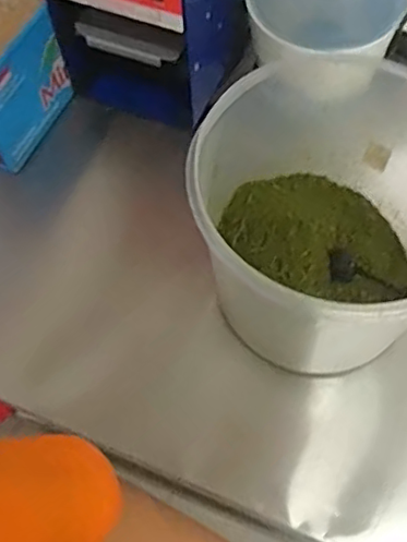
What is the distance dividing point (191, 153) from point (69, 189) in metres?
0.61

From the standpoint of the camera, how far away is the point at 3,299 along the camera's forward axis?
4.424ft

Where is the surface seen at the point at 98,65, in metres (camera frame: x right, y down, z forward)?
(-0.160, -0.313, 0.963)

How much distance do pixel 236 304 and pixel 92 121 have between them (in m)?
0.47

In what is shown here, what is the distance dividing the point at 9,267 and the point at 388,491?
0.83 meters

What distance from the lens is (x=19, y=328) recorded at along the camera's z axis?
1.38 meters

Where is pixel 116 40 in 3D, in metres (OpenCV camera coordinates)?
(-0.117, -0.308, 0.842)

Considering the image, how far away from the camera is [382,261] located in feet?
2.60

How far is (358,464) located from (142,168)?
59.8 centimetres

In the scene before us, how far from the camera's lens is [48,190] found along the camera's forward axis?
120.2 centimetres

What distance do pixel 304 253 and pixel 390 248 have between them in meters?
0.17

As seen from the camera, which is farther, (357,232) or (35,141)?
(35,141)

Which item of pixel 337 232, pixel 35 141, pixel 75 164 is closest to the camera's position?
pixel 337 232

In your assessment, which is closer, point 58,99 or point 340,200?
point 340,200

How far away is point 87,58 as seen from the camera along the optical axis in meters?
0.95

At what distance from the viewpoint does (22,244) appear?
129.5 centimetres

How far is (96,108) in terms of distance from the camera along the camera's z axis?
3.440 feet

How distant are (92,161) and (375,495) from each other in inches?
27.97

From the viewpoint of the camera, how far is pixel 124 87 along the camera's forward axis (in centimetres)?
100.4

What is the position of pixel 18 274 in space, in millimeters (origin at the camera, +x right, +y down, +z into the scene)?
(-376, 5, 1330)

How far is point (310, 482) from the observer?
958 mm

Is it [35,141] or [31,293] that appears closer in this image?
[35,141]

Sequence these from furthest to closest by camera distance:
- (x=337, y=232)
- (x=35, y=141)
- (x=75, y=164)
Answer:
(x=75, y=164), (x=35, y=141), (x=337, y=232)
